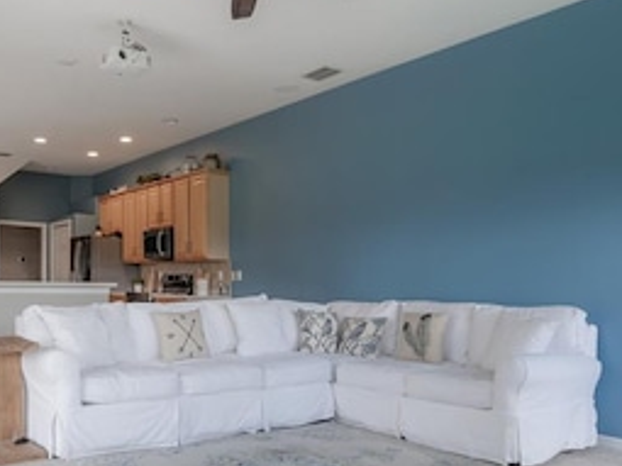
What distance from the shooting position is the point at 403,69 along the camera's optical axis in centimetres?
608

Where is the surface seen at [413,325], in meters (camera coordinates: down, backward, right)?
(0.70, -4.96, 0.71)

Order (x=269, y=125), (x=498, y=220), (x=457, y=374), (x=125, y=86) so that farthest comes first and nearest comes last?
(x=269, y=125), (x=125, y=86), (x=498, y=220), (x=457, y=374)

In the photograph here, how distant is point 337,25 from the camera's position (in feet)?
16.7

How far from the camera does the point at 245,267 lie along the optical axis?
7586mm

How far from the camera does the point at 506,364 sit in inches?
157

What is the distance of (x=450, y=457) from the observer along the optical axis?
4.02m

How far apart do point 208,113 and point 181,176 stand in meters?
1.04

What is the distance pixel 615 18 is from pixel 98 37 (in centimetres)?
342

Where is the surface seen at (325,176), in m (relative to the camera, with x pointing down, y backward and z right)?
(-0.50, -6.71, 0.09)

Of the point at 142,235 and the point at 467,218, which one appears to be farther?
the point at 142,235

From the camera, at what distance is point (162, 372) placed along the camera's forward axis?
4106 mm

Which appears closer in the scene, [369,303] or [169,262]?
[369,303]

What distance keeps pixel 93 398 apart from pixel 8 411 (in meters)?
0.65

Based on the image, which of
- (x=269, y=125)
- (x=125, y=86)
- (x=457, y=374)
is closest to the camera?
(x=457, y=374)

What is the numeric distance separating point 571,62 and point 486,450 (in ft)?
8.71

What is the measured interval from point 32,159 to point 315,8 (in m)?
6.24

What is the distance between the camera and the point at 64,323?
158 inches

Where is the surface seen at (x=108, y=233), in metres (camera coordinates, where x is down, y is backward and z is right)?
(0.01, -9.46, -2.97)

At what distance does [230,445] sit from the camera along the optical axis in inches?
161

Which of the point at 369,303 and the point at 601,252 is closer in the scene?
the point at 601,252

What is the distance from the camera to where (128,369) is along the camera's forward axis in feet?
13.3

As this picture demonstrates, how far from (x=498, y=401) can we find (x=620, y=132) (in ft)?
6.31
